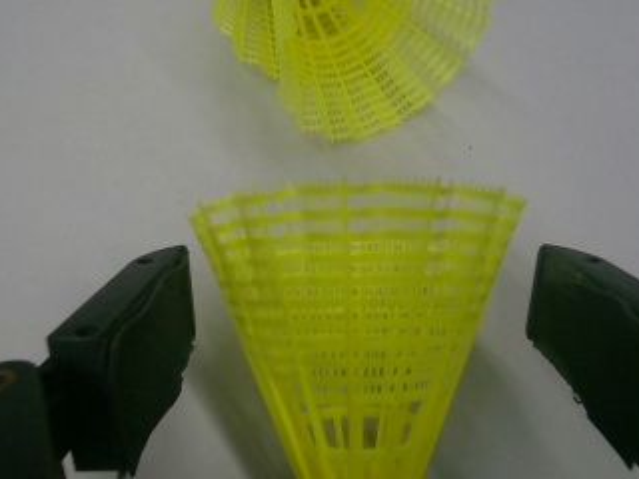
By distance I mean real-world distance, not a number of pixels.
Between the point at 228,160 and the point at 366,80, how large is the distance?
5.1 cm

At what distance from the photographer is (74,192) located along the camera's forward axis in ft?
0.406

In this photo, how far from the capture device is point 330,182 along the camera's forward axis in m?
0.129

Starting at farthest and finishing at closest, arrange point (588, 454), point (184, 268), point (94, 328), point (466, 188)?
point (466, 188)
point (588, 454)
point (184, 268)
point (94, 328)

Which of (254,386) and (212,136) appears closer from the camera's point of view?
(254,386)

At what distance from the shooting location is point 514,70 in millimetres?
152

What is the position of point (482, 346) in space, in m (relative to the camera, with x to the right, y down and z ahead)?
(0.043, 0.028, 0.113)

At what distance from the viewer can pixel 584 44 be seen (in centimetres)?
15.9

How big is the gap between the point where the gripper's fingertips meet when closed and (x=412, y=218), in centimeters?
1.9

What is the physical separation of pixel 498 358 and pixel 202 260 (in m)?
0.079

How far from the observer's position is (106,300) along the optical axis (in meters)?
0.069

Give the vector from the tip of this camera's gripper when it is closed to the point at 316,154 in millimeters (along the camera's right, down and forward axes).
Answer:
(-11, -33, 21)

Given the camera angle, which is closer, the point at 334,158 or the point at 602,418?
the point at 602,418

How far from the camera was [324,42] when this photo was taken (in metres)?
0.138

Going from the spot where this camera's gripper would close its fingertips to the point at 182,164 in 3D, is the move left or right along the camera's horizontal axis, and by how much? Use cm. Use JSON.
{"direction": "left", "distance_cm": 5.0}

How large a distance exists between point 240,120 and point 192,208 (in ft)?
0.109

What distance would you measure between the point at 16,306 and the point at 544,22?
0.197 metres

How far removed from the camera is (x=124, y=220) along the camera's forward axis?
12.1cm

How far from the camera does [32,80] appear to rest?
0.451 ft

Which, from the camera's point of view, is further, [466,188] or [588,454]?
[466,188]

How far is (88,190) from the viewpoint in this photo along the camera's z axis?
12.4 cm

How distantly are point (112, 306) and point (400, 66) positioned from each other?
0.112m

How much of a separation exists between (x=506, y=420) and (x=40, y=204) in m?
0.137

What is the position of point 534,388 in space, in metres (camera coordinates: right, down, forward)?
(0.055, 0.038, 0.110)

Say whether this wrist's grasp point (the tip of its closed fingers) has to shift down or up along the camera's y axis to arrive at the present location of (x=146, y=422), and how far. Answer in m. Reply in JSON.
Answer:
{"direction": "down", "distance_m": 0.022}

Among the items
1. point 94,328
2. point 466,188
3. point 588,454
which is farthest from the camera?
point 466,188

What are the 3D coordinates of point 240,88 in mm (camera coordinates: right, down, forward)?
(-26, -49, 141)
